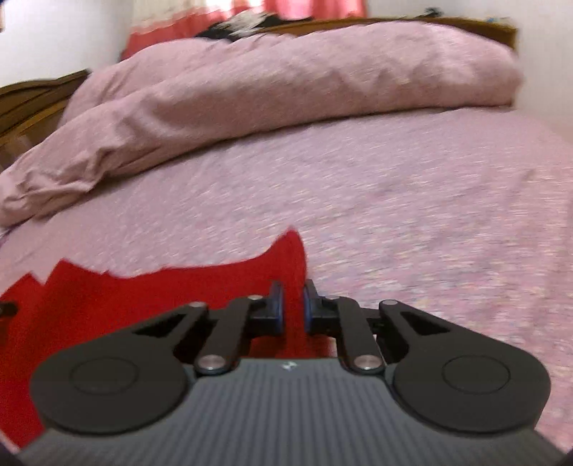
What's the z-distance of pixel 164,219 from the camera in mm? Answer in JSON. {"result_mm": 342}
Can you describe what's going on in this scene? A gripper with two dark fingers is at the bottom of the view, in front of some bright red fabric that rises to a peak between them. Behind it is a bed covered with a pale pinkish bedspread with a lighter pattern. More red fabric is visible near a light wall in the background.
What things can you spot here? Red fabric, a bed with a patterned pinkish bedspread, a light wall and a dark two-fingered gripper.
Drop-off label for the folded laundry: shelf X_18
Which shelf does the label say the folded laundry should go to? Shelf X_18
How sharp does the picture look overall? It is rather soft, with the bedspread's pattern looking blurry.
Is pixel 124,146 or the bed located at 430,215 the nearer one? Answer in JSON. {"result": "bed located at 430,215"}
